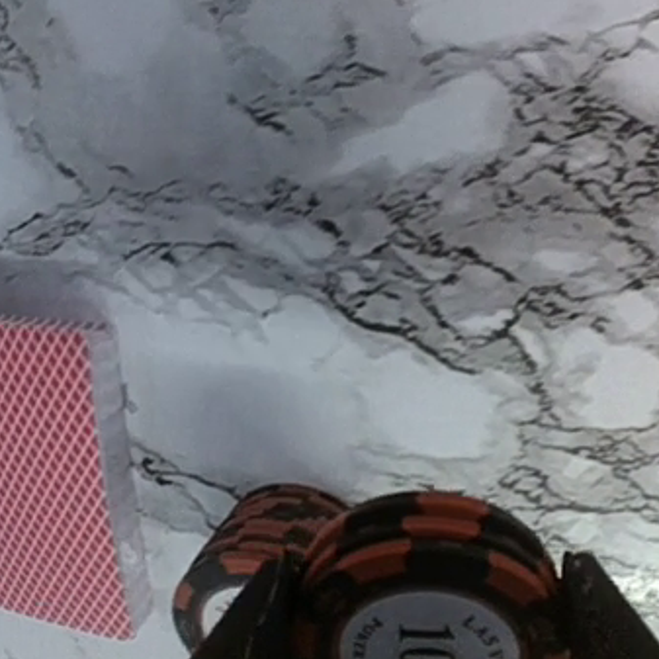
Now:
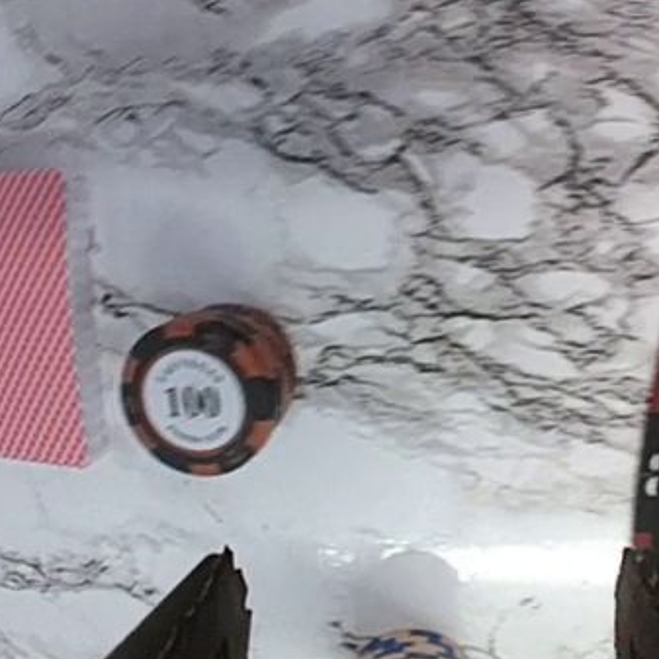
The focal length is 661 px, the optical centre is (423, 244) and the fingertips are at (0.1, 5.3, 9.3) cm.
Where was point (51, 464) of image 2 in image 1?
[88, 630]
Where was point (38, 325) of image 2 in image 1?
[64, 481]
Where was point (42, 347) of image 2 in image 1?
[70, 504]
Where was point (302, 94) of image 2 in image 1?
[387, 246]
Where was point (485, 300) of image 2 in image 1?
[596, 493]
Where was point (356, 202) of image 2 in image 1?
[452, 383]
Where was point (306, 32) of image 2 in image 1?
[393, 163]
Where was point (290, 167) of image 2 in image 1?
[371, 336]
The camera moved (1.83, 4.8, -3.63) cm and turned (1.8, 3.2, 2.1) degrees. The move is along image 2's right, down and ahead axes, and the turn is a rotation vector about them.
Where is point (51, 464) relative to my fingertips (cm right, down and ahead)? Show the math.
In image 1: (88, 630)
Lens distortion: too large to triangulate
Depth by eye ≈ 17.3 cm
Right of the camera ≈ -11.4 cm
Down from the camera ≈ 6.7 cm
From the fingertips = (right, down, depth) - fingertips = (-11.4, 6.7, 17.3) - (0.1, 5.3, 9.3) = (-11.5, 1.4, 8.0) cm
Would the fingertips close on that exact spot? no
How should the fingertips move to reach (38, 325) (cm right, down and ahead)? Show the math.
In image 1: (64, 481)
Lens distortion: too large to triangulate
Depth by eye ≈ 17.0 cm
Right of the camera ≈ -11.3 cm
Down from the camera ≈ 2.4 cm
From the fingertips = (right, down, depth) - fingertips = (-11.3, 2.4, 17.0) - (0.1, 5.3, 9.3) = (-11.4, -2.9, 7.7) cm
Would the fingertips close on that exact spot? no
